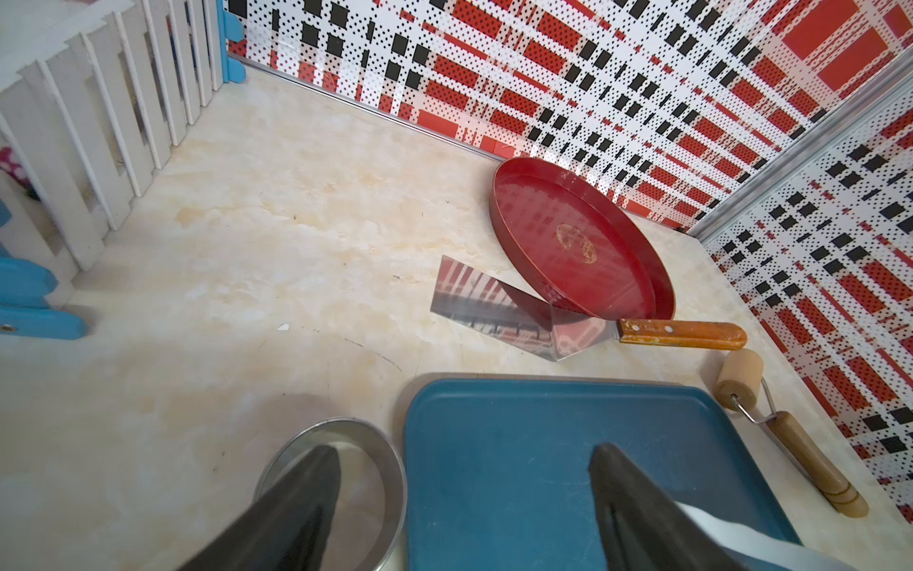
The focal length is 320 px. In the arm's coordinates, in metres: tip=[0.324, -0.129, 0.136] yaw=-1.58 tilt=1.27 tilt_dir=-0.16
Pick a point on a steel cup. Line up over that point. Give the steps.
Steel cup: at (369, 484)
Spot straight below the gripper: (367, 529)
Gap right in the picture ≈ -0.003 m
Gap up in the picture ≈ 0.020 m
Picture right, in the arm's axes = (cos(yaw), sin(yaw)) = (cos(-1.58), sin(-1.58)) = (-0.009, -1.000)
Picture up, in the arm's axes = (-sin(yaw), cos(yaw)) = (1.000, -0.009)
Move = gap right × picture right + gap up × picture up = -0.003 × (-0.009, -1.000) + 0.020 × (1.000, -0.009) = (0.020, 0.003) m
New position = tip + move = (0.324, -0.129) + (0.020, 0.003) = (0.344, -0.126) m
Length of the move = √(0.020² + 0.003²) = 0.02022 m
Lined up before moving (within 0.02 m)? 0.02022 ≥ 0.02, so no
